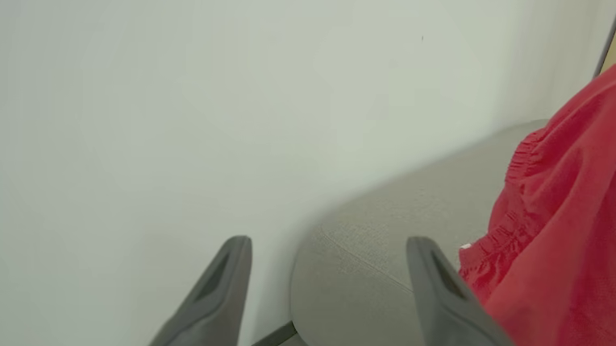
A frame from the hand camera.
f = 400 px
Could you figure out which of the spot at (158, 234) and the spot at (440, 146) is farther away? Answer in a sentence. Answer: The spot at (440, 146) is deeper.
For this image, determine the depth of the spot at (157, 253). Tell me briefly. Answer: Looks like 0.529 metres.
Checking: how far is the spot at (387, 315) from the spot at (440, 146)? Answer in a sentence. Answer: I'd say 0.536 metres.
